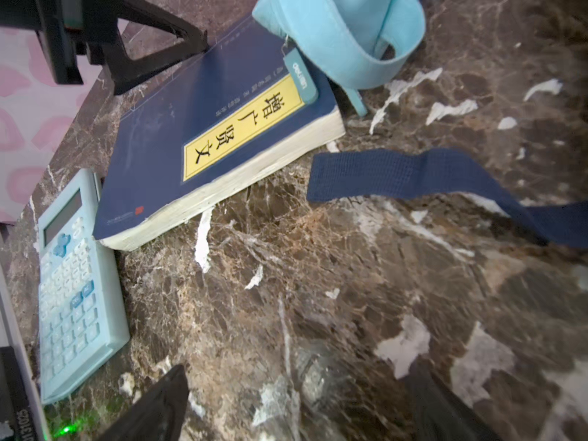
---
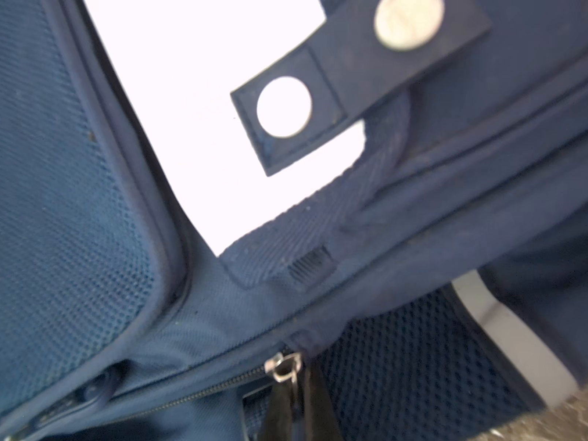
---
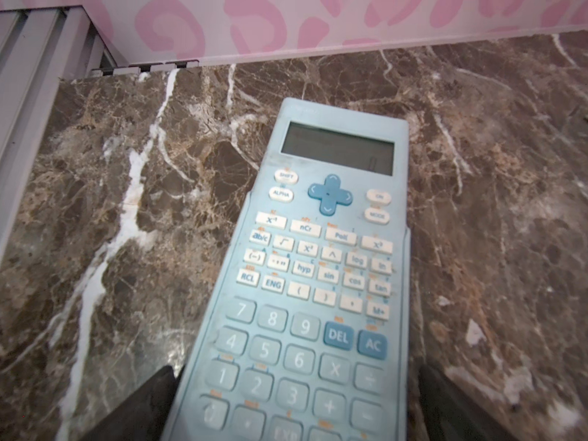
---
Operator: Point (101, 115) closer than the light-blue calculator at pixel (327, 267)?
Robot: no
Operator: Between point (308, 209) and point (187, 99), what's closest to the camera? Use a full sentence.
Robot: In the depth comparison of point (308, 209) and point (187, 99), the closer one is point (308, 209).
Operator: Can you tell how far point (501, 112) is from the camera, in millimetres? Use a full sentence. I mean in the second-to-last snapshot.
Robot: Point (501, 112) sits 60 mm from the camera.
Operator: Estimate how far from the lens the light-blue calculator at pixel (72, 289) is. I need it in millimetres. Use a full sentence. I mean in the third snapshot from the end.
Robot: The range from the camera to the light-blue calculator at pixel (72, 289) is 190 mm.
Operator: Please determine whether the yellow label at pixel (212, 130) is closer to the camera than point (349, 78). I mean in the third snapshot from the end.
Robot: no
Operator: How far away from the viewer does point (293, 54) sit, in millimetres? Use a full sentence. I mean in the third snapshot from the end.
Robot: Point (293, 54) sits 131 mm from the camera.
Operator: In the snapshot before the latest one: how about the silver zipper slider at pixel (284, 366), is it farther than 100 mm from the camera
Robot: no
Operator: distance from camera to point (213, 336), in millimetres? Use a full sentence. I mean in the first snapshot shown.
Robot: The distance between the lens and point (213, 336) is 145 mm.
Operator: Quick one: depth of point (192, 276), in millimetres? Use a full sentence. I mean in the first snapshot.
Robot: Along the camera's viewing axis, point (192, 276) is 163 mm out.
